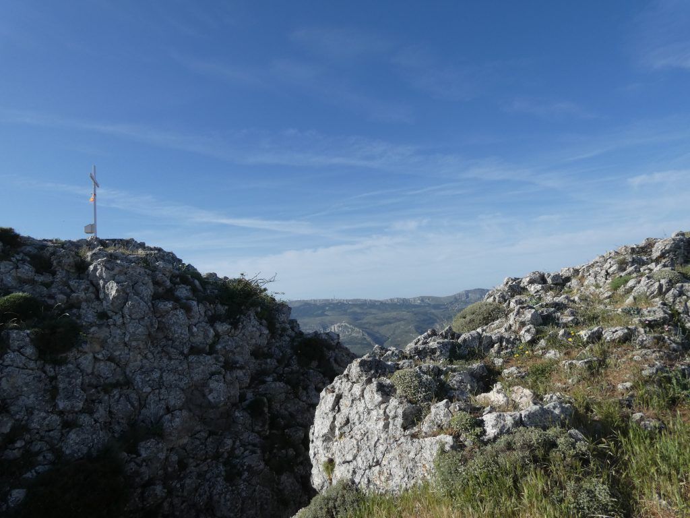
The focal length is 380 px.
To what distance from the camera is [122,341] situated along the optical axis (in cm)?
1755

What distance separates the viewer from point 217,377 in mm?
18453

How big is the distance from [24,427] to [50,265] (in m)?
8.11

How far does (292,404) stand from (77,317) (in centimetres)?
1073

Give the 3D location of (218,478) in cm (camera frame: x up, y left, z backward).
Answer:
(-901, 519, -1581)

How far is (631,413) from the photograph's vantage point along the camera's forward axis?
881 cm

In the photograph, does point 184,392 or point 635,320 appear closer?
point 635,320

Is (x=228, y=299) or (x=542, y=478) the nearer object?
(x=542, y=478)

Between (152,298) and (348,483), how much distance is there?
46.0ft

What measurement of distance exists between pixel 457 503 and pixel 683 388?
6.77m

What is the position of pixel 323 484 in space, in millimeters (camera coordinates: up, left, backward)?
(-6693, 650, -11430)

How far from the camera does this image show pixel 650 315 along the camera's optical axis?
13.0m

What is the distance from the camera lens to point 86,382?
16047mm

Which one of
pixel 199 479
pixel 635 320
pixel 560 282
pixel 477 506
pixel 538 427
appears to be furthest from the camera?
pixel 560 282

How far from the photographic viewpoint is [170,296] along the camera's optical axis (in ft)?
66.0

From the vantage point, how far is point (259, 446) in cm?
1731

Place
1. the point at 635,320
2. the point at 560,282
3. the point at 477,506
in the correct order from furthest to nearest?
the point at 560,282, the point at 635,320, the point at 477,506

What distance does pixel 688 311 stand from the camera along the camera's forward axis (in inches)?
520

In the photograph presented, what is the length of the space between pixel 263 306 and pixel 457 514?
17.6m

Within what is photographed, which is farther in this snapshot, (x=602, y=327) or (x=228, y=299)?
(x=228, y=299)

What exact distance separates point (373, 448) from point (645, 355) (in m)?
8.17

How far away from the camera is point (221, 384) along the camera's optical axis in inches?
723

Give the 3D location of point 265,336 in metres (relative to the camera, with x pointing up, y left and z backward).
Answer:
(-4.35, 4.46, -21.69)
